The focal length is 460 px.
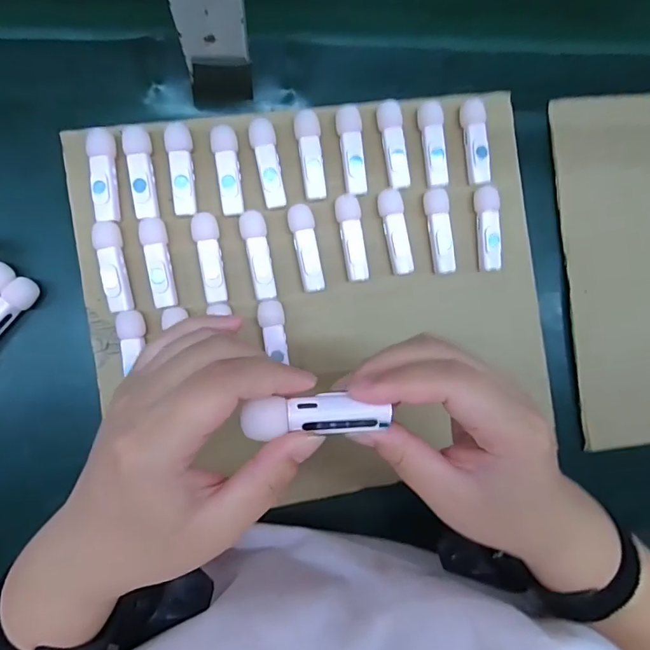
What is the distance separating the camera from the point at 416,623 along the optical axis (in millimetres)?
229

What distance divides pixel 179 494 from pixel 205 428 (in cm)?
2.7

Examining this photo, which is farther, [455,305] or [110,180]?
[455,305]

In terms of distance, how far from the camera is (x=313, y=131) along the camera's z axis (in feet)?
1.130

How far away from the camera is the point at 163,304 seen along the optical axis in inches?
13.23

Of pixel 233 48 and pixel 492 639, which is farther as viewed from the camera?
pixel 233 48

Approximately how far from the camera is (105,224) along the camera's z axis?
32.8 cm

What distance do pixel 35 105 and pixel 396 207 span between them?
0.275m

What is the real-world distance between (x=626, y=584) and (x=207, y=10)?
1.264 feet

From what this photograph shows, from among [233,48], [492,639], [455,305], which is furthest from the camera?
[455,305]

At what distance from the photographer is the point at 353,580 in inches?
10.43

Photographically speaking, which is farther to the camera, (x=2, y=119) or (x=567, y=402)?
(x=567, y=402)

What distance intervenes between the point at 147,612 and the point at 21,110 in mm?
344

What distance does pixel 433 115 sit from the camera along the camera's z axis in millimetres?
356

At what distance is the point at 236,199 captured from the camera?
341 millimetres

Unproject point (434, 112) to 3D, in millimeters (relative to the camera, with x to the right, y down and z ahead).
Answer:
(84, -164, 356)

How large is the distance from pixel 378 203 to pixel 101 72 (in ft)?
0.740

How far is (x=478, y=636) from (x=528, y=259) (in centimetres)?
27.4

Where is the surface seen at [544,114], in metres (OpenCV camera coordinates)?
(0.182, -0.175, 0.385)

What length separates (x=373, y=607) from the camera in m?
0.243

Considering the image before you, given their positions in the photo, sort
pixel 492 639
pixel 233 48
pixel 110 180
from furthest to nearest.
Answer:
pixel 110 180
pixel 233 48
pixel 492 639

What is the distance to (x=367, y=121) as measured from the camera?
0.361 m

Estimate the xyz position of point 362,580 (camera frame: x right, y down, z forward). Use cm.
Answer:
(2.1, 14.5, 26.3)
